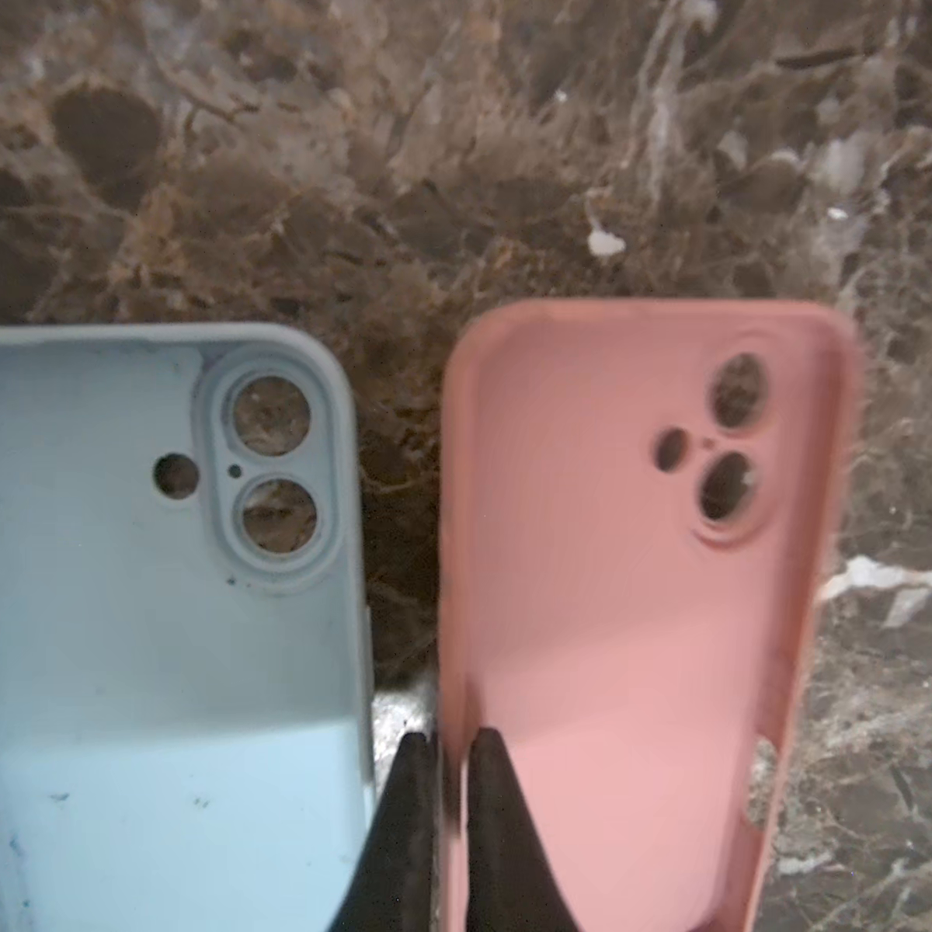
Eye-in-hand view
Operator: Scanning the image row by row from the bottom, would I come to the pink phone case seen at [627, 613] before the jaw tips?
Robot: no
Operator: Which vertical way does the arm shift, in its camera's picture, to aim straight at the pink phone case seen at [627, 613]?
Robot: up
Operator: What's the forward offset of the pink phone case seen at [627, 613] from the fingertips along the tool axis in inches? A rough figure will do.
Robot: roughly 1 in
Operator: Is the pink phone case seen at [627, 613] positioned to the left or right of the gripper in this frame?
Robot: right
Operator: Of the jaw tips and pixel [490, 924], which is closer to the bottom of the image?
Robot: pixel [490, 924]
